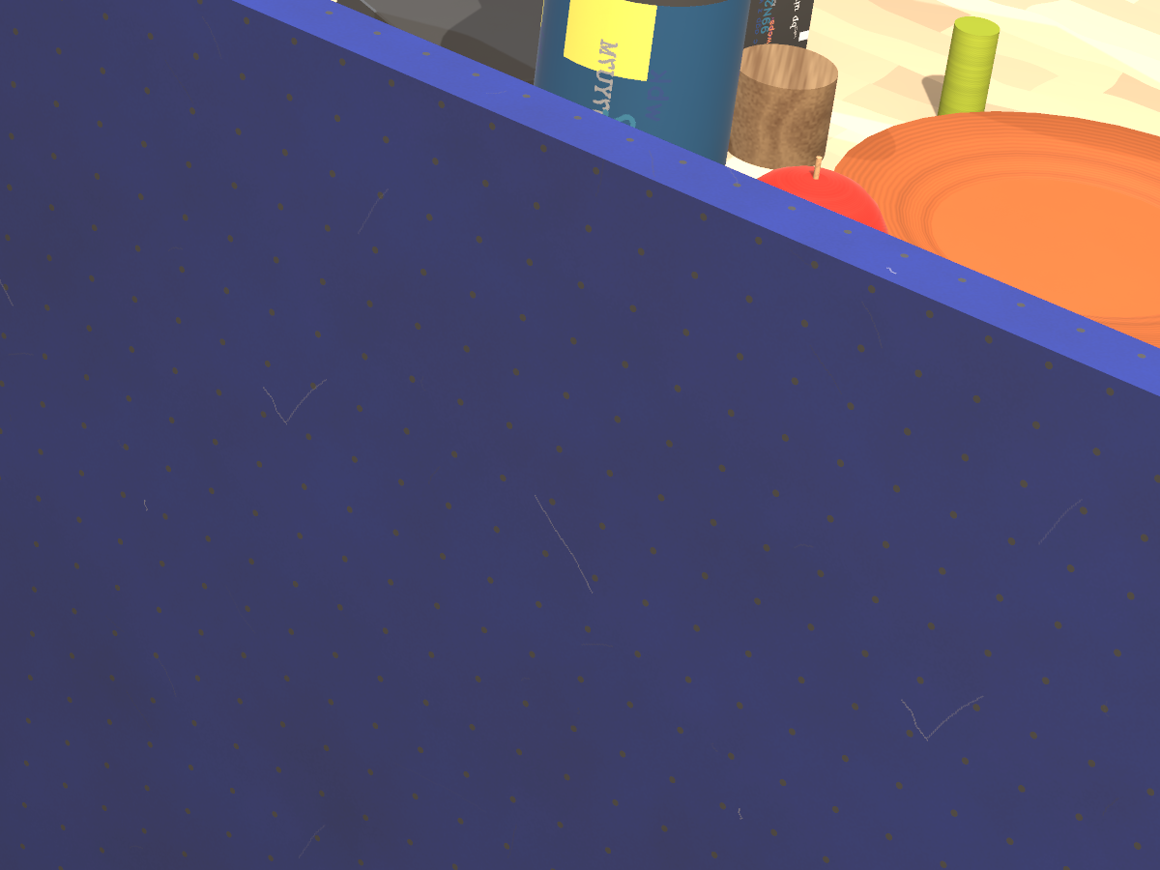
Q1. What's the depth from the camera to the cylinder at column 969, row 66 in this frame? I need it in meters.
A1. approximately 1.76 meters

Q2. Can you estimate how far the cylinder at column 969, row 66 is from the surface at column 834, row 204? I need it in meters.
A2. approximately 0.25 meters

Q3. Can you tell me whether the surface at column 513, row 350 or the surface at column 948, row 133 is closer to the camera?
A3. the surface at column 513, row 350

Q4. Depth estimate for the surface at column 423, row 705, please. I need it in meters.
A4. approximately 0.97 meters

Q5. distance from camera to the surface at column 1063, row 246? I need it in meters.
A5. approximately 1.67 meters

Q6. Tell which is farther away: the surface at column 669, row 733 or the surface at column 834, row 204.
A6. the surface at column 834, row 204

